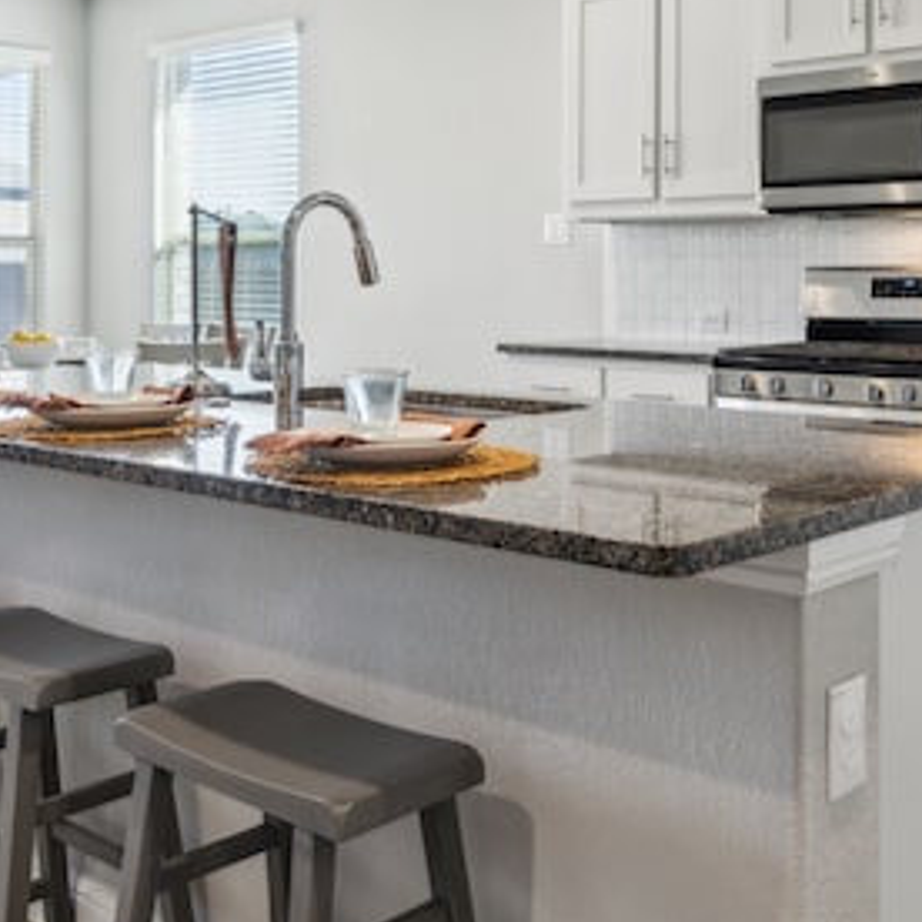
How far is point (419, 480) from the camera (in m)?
1.665
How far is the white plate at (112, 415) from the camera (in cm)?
211.7
